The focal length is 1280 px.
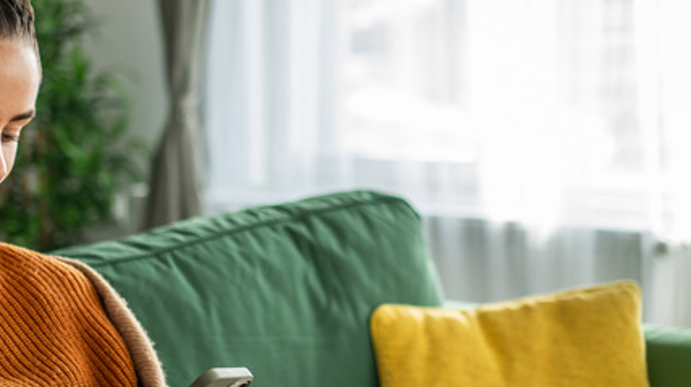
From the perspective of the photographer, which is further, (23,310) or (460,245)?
(460,245)

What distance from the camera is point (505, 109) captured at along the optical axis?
3136mm

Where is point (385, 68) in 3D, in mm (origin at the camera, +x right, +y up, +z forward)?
(105, 326, 3373)

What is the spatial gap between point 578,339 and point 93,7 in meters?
2.44

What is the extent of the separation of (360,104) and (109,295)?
6.44 feet

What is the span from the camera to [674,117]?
2.91m

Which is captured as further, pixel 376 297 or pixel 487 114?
pixel 487 114

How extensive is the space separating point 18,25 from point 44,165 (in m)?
2.33

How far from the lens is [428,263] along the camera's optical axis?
2188 mm

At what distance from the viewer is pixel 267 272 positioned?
192cm

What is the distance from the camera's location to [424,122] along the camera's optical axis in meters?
3.31

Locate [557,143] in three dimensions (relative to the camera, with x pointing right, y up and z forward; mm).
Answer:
(505, 119, 3081)

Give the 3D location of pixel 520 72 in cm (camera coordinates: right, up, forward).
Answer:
(42, 29, 312)

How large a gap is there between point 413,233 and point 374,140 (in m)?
1.24

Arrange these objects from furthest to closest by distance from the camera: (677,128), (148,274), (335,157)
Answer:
1. (335,157)
2. (677,128)
3. (148,274)

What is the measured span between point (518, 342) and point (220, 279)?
491 millimetres

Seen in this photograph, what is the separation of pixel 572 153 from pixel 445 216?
14.5 inches

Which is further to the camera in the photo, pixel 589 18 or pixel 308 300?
pixel 589 18

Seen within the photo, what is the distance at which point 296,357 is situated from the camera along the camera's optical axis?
186 cm

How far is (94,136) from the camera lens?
12.2 feet

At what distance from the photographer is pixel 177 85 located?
11.9 feet

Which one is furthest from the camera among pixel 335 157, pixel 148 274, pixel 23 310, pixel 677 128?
pixel 335 157

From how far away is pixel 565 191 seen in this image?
3094mm
